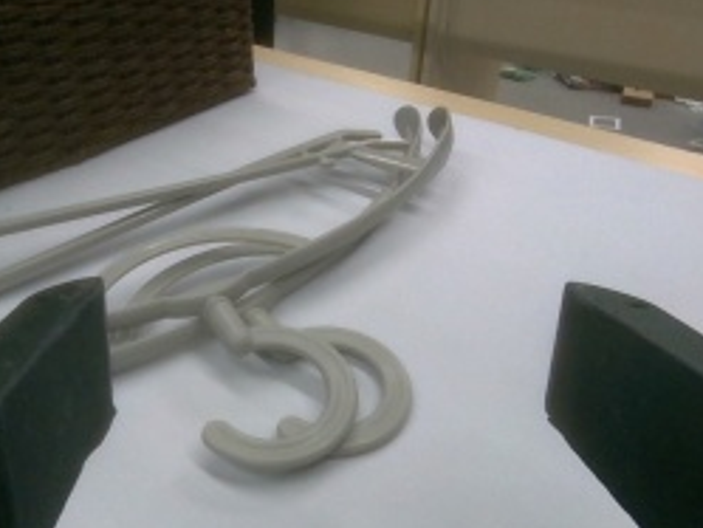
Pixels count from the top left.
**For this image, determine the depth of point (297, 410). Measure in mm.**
Approximately 237 mm.

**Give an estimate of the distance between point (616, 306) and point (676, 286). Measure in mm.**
Approximately 255 mm.

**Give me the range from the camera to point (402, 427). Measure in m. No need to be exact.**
Approximately 0.23 m.

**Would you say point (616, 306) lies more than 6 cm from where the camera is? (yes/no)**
Yes.

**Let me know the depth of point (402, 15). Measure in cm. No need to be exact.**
Approximately 175 cm.

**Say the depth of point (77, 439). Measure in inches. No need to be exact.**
Approximately 3 in.

